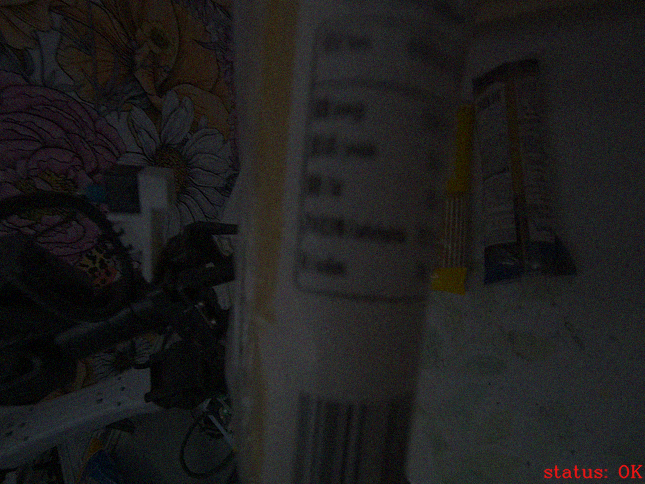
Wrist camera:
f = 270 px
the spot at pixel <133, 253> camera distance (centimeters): 24.3
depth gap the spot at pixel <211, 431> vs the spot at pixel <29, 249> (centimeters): 29.8
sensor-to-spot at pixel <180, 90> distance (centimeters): 64.1
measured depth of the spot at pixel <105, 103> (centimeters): 54.2
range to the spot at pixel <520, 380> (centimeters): 28.8
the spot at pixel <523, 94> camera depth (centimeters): 35.2
